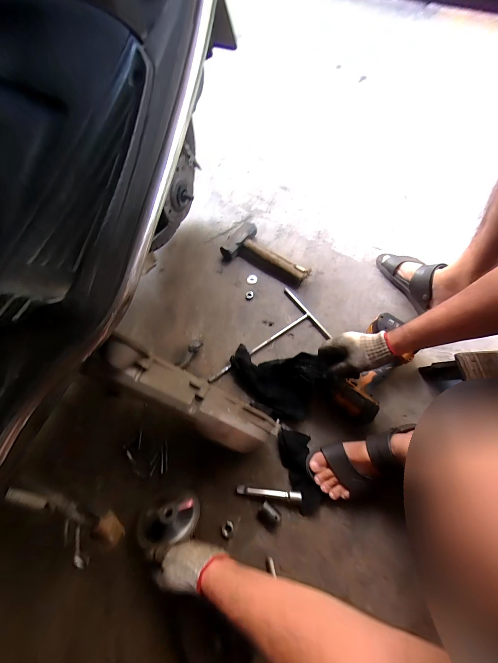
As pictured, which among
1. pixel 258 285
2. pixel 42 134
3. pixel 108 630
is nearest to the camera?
pixel 42 134

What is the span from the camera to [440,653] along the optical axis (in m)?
0.217

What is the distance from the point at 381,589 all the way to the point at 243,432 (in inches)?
15.33

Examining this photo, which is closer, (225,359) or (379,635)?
(379,635)

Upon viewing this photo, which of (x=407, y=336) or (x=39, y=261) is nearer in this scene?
(x=39, y=261)

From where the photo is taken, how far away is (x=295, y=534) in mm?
487

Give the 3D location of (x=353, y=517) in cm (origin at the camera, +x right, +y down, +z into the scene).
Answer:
(20.0, 35.4, 48.7)

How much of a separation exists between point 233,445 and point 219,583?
167mm

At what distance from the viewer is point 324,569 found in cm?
47.6

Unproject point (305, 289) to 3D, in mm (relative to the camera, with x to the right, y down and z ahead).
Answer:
(158, -119, 721)

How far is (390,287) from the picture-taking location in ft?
2.367

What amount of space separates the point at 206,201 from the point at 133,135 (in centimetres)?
68.7

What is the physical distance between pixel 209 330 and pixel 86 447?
0.366m

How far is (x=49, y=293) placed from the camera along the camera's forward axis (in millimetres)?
228

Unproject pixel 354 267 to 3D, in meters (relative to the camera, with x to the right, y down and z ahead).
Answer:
(0.307, -0.187, 0.752)

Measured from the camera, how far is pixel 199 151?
1.159m

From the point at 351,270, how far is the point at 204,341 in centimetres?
46.6

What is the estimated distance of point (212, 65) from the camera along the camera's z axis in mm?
724

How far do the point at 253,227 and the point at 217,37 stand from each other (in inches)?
16.93

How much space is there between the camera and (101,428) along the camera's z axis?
0.557m

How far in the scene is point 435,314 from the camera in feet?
1.299

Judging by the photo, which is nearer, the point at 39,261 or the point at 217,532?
the point at 39,261

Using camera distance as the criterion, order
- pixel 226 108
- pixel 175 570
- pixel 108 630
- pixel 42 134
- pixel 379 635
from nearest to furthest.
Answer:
pixel 42 134 → pixel 379 635 → pixel 175 570 → pixel 108 630 → pixel 226 108
